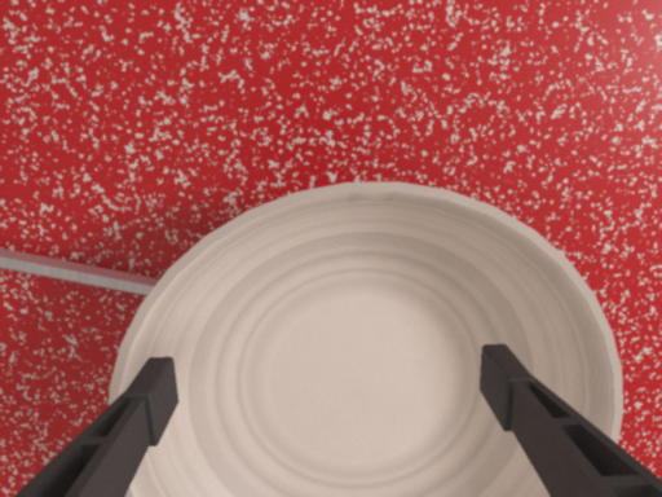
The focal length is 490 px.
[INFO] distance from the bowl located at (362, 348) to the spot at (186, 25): 13.6 cm
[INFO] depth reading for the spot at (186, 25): 16.8 cm
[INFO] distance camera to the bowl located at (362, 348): 19.7 cm
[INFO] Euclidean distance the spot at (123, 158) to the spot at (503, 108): 14.0 cm
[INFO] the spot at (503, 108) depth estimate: 17.9 cm
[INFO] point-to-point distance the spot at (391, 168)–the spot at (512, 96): 5.1 cm
